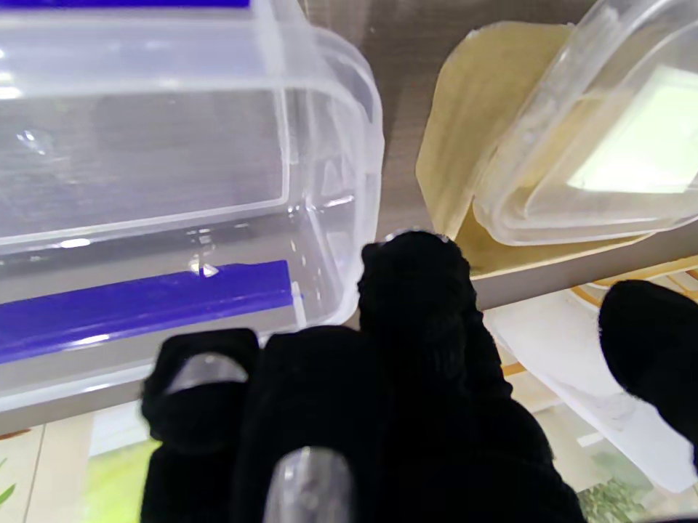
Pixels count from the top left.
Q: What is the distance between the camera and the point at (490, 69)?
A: The depth is 6.0 inches.
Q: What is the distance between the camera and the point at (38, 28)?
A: The depth is 2.7 inches.
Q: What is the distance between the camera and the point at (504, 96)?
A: The depth is 5.8 inches.
